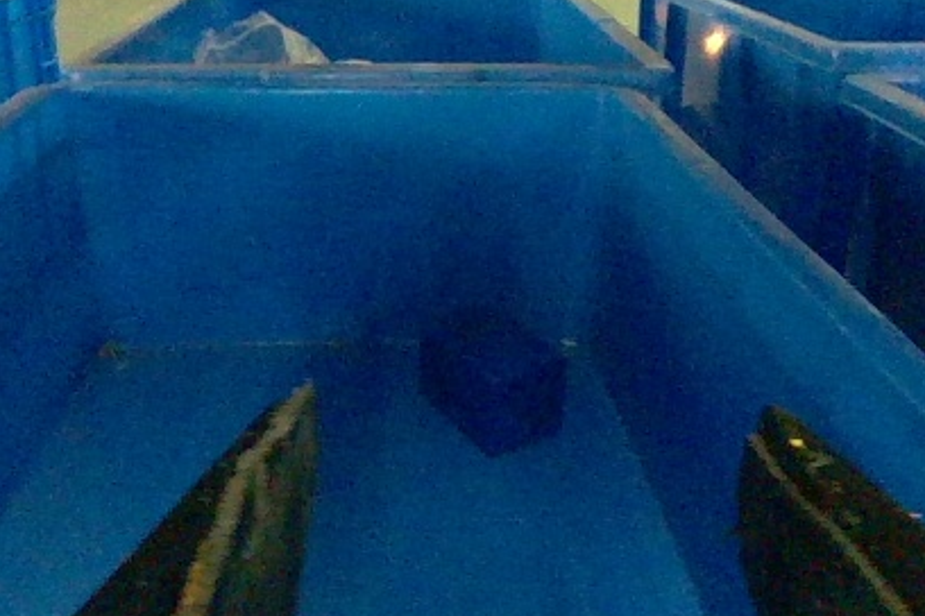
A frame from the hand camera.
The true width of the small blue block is 3 in.
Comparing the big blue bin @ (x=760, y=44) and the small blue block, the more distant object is the big blue bin.
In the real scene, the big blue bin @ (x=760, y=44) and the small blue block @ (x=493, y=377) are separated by 14 in, point to point.
